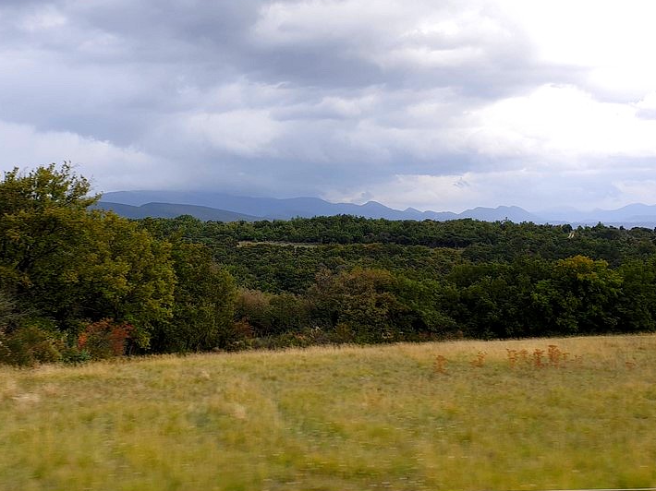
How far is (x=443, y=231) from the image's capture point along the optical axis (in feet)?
133

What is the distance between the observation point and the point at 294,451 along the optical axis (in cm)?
569

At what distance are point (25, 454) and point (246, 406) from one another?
3.21 metres

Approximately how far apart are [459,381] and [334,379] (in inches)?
88.8

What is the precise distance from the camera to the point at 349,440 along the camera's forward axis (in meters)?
6.18

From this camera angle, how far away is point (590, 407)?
7835 millimetres

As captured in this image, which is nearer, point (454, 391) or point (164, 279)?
point (454, 391)

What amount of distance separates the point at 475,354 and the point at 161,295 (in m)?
15.6

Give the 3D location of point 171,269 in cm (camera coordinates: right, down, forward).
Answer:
(-761, 120, 2688)

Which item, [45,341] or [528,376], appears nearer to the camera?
[528,376]

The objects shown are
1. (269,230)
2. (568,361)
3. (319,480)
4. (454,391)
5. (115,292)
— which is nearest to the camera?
(319,480)

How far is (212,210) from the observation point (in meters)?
13.1

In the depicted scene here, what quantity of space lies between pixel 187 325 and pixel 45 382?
66.1 ft

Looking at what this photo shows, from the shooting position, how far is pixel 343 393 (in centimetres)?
916

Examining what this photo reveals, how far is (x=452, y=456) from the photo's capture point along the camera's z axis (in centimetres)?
563

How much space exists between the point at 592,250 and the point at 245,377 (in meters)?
25.1

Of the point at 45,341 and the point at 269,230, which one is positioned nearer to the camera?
the point at 45,341

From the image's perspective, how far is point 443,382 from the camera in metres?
10.4

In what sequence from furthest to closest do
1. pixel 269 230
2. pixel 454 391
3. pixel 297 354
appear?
pixel 269 230, pixel 297 354, pixel 454 391

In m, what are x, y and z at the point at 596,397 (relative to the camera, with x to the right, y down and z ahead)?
(3.76, 2.16, 8.44)

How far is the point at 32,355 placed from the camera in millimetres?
14664

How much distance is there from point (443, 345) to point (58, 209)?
13.9 metres

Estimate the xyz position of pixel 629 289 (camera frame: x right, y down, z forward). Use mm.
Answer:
(16451, 2441, 33051)
